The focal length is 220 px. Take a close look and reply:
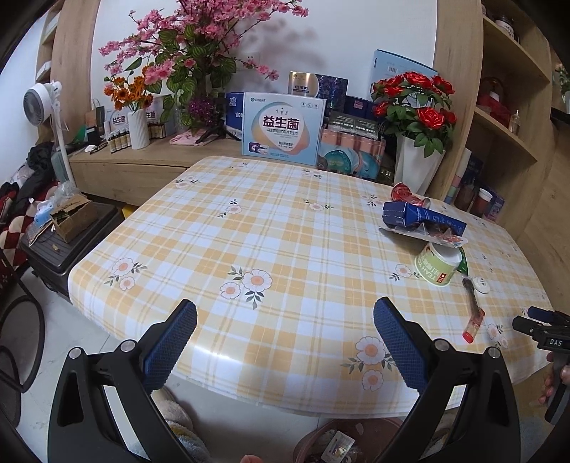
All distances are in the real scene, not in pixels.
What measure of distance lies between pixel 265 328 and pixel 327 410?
0.398ft

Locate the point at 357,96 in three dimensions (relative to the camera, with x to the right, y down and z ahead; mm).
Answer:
(318, -602, 765)

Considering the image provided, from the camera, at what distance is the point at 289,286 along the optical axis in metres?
0.288

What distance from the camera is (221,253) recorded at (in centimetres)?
32.3

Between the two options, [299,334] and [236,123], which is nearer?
[299,334]

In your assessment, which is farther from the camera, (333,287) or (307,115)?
(307,115)

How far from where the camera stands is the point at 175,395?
491 mm

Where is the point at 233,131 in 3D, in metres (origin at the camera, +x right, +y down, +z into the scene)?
(-0.223, -0.470, 0.889)

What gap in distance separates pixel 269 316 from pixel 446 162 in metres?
0.721

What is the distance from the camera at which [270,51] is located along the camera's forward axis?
0.714 meters

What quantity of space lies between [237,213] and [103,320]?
0.995ft

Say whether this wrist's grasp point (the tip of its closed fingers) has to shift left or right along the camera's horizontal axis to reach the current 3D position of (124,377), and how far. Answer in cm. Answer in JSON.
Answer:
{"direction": "left", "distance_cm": 5.1}

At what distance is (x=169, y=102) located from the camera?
767 mm

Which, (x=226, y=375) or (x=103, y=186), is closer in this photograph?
(x=226, y=375)

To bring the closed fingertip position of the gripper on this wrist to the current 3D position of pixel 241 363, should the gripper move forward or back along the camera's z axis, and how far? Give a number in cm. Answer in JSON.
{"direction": "forward", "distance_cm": 7.0}

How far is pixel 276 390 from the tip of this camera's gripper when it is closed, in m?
0.138

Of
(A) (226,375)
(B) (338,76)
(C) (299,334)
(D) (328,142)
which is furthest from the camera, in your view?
(B) (338,76)

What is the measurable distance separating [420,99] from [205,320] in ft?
2.227

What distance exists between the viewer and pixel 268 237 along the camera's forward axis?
363 millimetres

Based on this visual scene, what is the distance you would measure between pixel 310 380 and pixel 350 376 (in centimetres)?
4.5

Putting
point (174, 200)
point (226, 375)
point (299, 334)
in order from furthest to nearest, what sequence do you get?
point (174, 200)
point (299, 334)
point (226, 375)

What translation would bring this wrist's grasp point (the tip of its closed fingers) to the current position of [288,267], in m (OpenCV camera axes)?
(0.007, 0.009, 0.185)

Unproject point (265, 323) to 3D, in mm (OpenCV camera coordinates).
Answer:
(-21, 101, 242)

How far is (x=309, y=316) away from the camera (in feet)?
0.833

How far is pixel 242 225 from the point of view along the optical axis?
1.246ft

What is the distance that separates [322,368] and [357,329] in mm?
69

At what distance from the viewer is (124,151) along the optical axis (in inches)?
32.45
